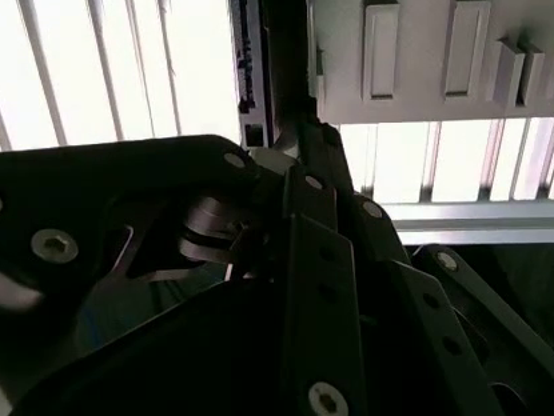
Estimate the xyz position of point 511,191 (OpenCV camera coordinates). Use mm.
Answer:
(159, -11, 358)

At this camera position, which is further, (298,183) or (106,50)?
(106,50)

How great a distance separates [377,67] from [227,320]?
9.57 inches

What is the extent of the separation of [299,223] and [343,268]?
1.2 cm

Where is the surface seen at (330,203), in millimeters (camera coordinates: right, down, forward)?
(12, -1, 117)

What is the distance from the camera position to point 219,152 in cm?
11.2

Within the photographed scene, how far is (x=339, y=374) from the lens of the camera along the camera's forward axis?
7.1cm

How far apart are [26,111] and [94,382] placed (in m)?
0.313

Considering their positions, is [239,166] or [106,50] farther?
[106,50]

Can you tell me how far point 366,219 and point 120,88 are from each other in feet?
0.812

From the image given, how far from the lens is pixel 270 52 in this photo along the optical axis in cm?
15.1

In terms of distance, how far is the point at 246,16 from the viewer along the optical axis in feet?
0.476

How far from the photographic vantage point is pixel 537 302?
5.074 ft

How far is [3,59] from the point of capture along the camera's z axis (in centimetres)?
31.3

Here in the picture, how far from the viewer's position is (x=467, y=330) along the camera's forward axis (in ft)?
0.349

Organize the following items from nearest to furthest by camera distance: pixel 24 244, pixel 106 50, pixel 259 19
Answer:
pixel 24 244
pixel 259 19
pixel 106 50

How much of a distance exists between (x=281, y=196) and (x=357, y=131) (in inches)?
9.02

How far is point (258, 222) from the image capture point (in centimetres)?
11.1

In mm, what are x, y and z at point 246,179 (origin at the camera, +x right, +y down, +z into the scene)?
(-6, -6, 110)

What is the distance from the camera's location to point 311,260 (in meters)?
0.090

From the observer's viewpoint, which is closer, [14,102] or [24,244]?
[24,244]

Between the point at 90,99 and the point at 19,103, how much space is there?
0.046 meters

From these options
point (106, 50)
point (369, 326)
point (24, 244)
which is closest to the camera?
point (24, 244)
